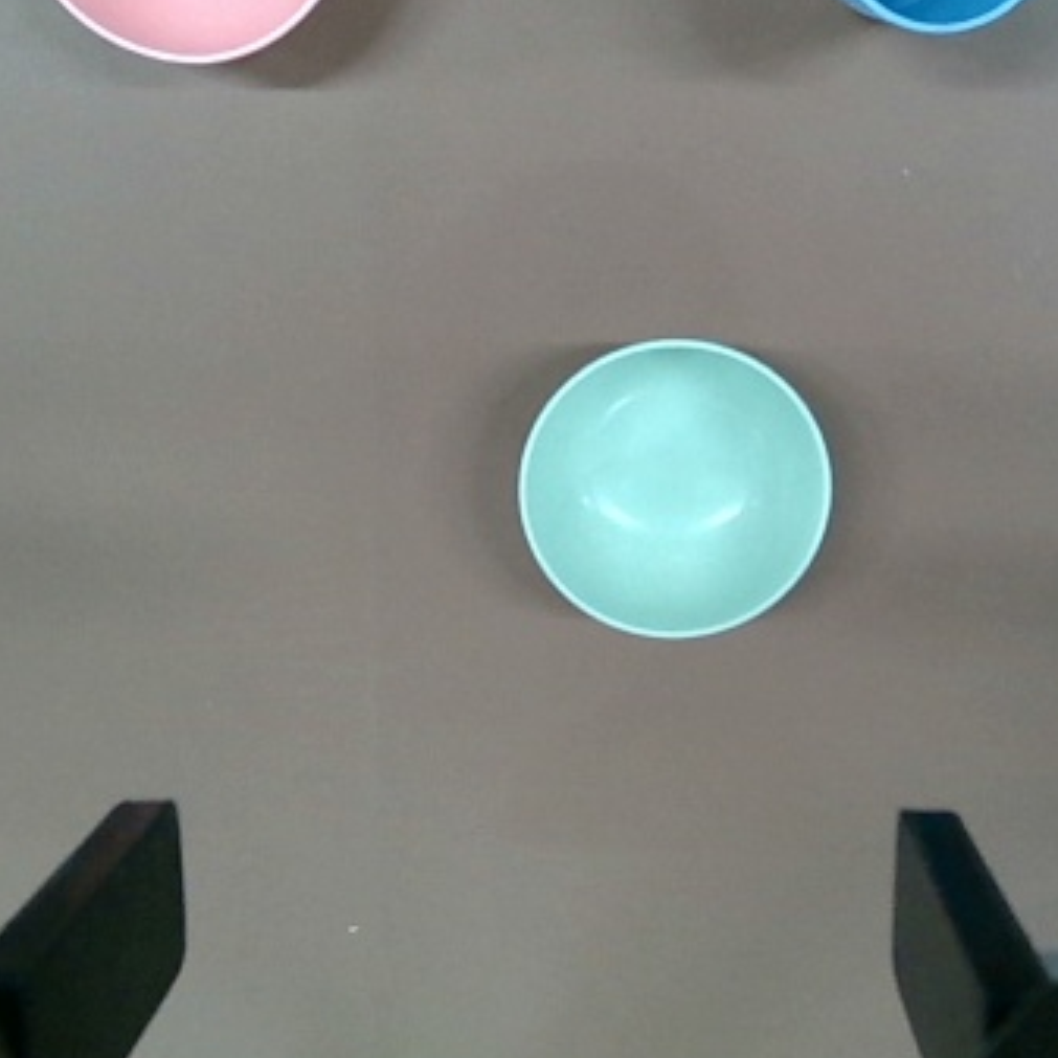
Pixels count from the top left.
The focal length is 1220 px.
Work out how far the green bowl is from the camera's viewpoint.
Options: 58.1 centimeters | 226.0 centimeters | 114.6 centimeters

58.1 centimeters

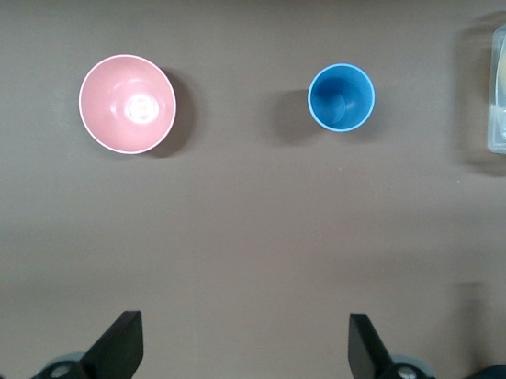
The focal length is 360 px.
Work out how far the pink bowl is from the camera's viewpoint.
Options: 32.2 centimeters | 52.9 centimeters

52.9 centimeters

